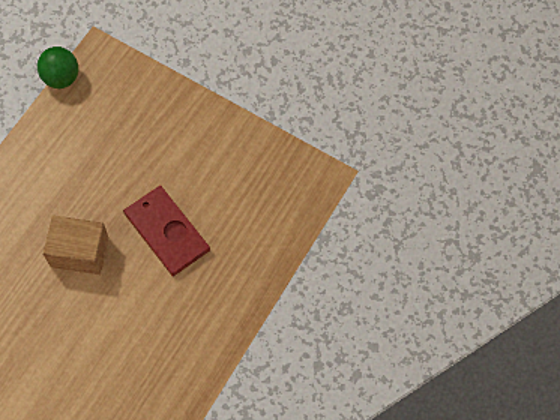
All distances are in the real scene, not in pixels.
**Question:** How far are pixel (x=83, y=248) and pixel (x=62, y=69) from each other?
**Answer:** About 198 mm

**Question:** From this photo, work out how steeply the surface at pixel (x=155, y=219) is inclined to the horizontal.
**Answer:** About 0 deg

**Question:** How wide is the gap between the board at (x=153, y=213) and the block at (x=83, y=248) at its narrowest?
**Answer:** About 27 mm

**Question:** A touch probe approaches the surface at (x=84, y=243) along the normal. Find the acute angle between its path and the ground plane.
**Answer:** About 90 deg

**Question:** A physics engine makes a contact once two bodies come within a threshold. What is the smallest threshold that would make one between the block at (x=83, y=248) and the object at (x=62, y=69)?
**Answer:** About 152 mm

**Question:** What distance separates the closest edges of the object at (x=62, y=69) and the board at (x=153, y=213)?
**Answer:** About 146 mm

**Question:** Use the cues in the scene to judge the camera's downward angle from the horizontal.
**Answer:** About 66 deg

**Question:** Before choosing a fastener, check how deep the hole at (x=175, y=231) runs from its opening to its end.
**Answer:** About 6 mm

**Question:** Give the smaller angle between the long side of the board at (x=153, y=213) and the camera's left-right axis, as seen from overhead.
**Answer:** About 52 deg

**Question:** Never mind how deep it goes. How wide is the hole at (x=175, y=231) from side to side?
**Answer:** About 23 mm

